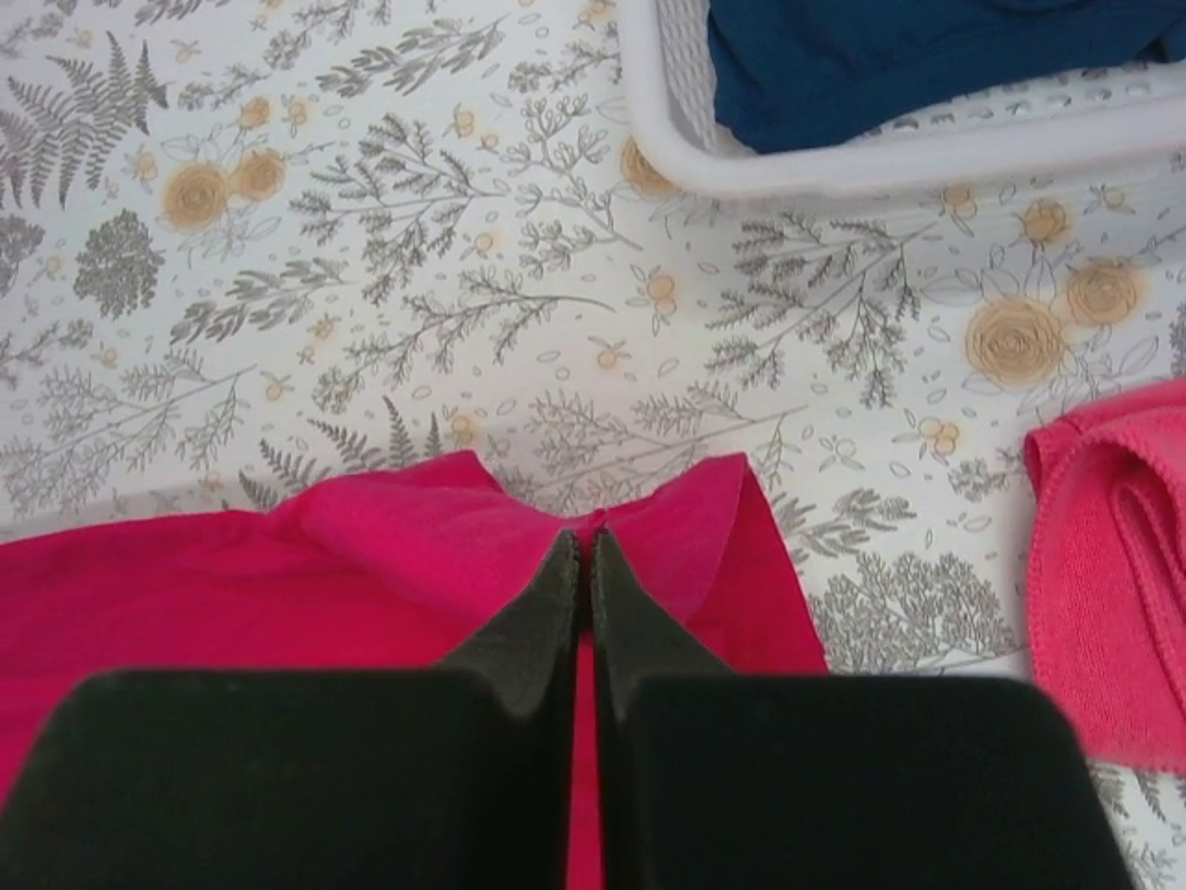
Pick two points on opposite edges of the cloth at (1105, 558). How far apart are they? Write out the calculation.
Real span ≈ 13.8 cm
Edge pixels: (1105, 401), (1105, 759)
Span in the image = 759 - 401 = 358 px
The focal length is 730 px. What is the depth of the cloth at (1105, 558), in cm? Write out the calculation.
Distance = focal length × real span / span in the image = 730 × 13.8 / 358 = 28.1 cm
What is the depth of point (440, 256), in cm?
37.1
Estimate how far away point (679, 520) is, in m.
0.270
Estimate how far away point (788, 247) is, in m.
0.337
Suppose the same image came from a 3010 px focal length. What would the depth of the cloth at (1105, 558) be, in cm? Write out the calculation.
Distance = focal length × real span / span in the image = 3010 × 13.8 / 358 = 116.0 cm
